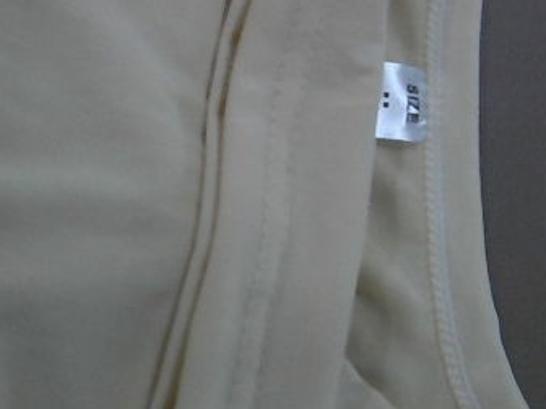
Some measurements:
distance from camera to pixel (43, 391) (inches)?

Maybe 6.0 in.

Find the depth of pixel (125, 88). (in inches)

Roughly 6.4 in from the viewpoint.

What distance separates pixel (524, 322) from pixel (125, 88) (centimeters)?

approx 11.7 cm

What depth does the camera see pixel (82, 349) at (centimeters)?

The depth is 15.6 cm.

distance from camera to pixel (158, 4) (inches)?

I'd say 6.7 in.

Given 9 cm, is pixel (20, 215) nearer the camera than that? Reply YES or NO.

NO

